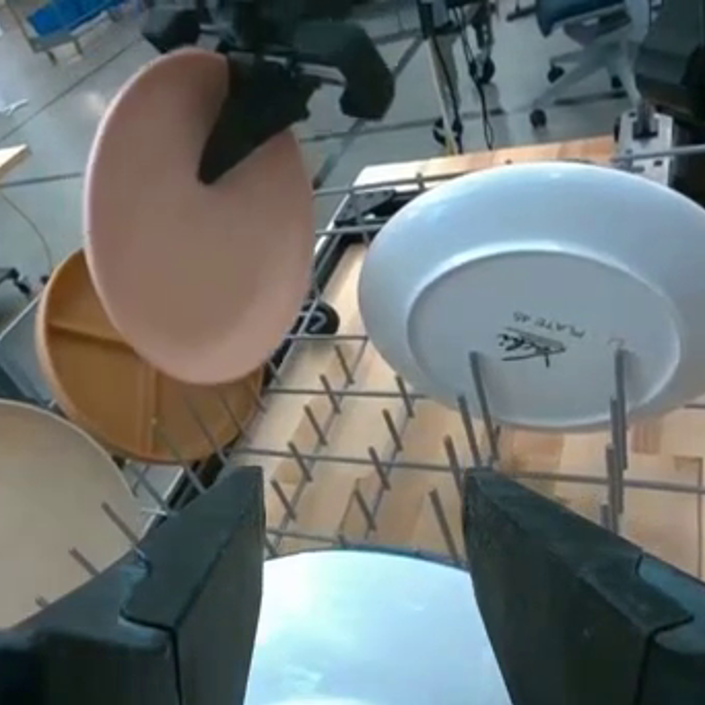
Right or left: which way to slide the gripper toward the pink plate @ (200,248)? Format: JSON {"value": "left"}
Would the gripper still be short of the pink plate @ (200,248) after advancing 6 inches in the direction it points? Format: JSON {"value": true}
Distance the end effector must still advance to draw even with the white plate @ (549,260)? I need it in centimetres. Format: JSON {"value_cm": 21.3}
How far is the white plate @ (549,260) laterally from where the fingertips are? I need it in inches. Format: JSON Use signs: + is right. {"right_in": 4.0}
